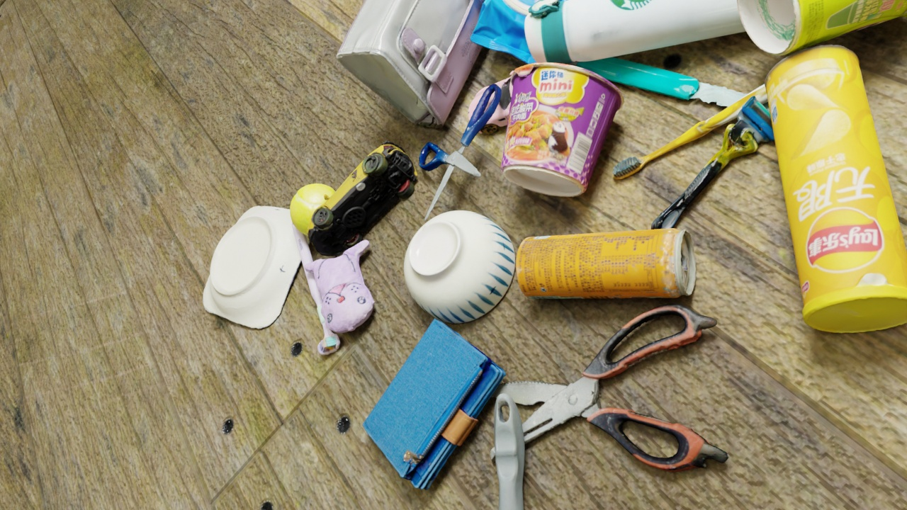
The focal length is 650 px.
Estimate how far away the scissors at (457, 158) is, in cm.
69.9
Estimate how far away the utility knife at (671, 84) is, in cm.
63.7
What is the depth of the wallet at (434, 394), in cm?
61.6
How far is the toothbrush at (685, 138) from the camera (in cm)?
58.5
